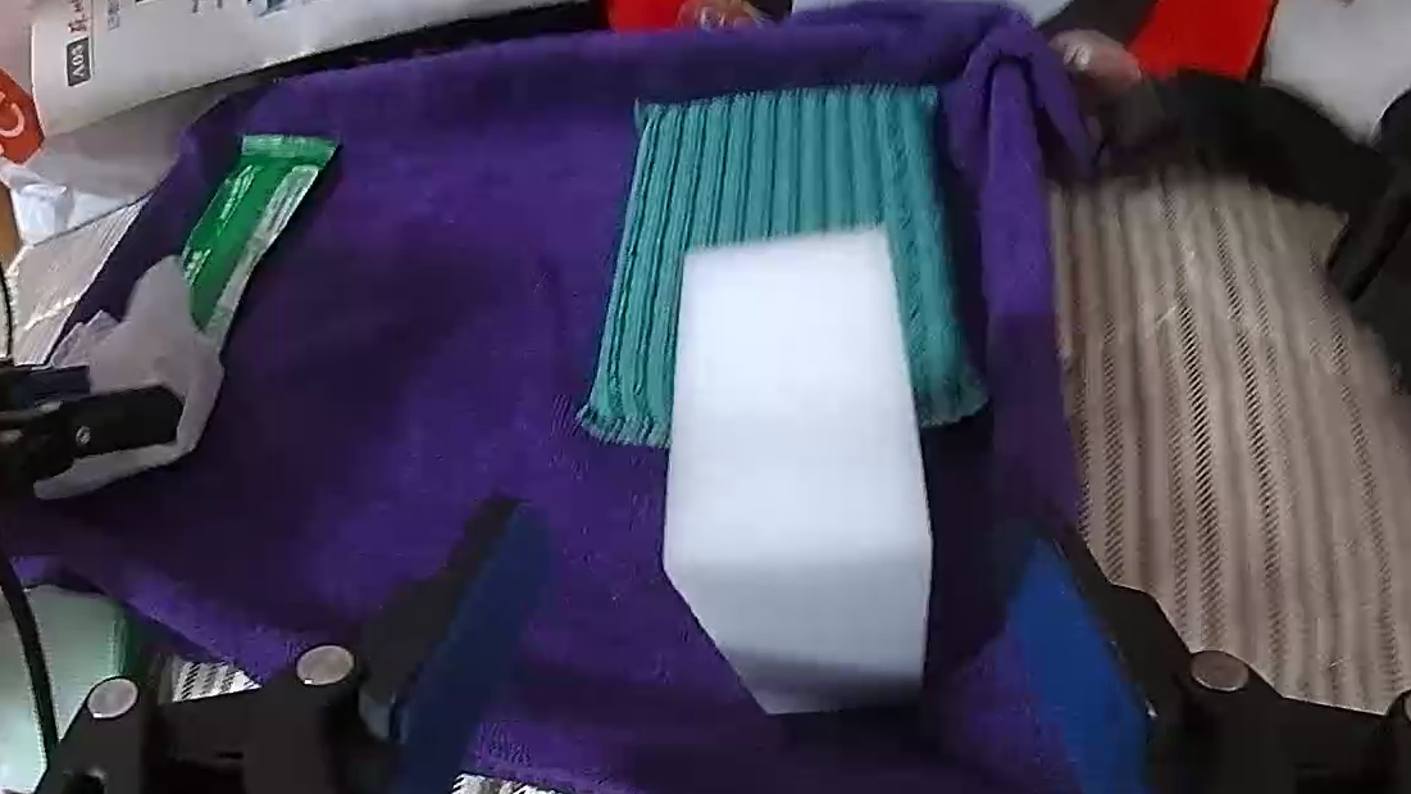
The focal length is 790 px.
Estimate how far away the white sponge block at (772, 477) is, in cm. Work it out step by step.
True size ≈ 3.0 cm
Opposite edges: (666, 491), (922, 458)
Size in the image = √((922 − 666)² + (491 − 458)²) = 258 px
Depth = focal length × true size ÷ size in the image = 790 × 3.0 ÷ 258 = 9.2 cm
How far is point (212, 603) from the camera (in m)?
0.138
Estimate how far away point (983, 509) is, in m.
0.155
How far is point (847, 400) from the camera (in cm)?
9.3
